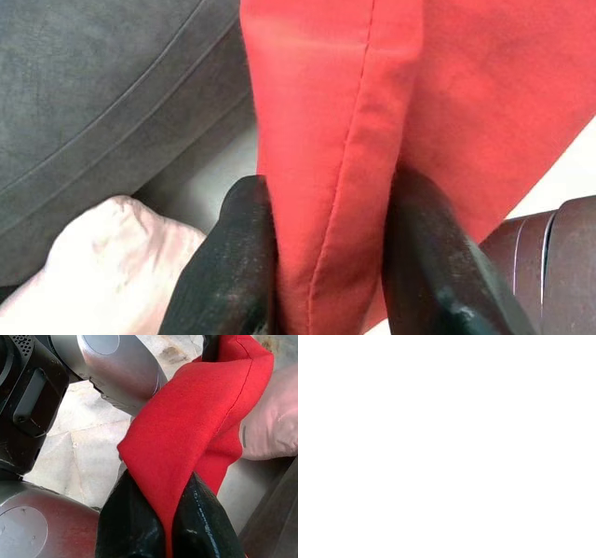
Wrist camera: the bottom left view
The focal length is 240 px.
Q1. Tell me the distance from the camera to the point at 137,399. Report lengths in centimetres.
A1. Approximately 33.6 centimetres

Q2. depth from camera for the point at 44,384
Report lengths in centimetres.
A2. Approximately 20.5 centimetres

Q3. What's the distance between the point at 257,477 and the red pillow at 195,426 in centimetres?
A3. Approximately 92.1 centimetres

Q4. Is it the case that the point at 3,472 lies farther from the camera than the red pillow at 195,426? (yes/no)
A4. Yes

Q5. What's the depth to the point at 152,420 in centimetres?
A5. Approximately 7.6 centimetres

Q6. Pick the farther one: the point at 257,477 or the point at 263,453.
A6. The point at 257,477

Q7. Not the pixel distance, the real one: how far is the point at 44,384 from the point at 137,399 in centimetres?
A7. Approximately 15.3 centimetres

